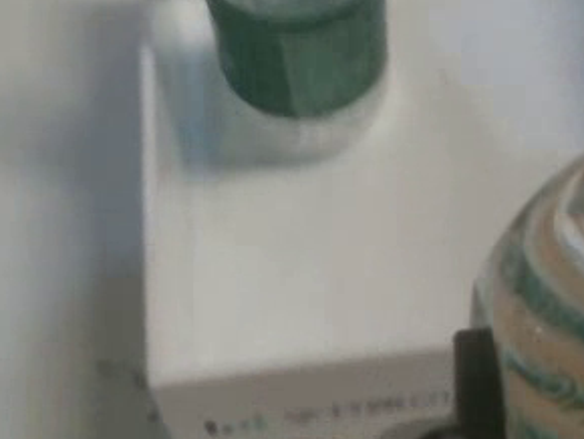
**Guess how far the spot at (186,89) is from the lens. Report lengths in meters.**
0.479 m

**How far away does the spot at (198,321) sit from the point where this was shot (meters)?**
0.434 m

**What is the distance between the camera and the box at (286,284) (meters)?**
0.438 m

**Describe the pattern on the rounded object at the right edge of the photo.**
Green and tan swirling bands

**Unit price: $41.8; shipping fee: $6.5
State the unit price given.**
$41.8

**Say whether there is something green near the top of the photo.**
Yes, there is something green near the top of the photo.

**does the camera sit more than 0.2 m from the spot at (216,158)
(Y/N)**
Y

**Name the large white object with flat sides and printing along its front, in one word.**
Box

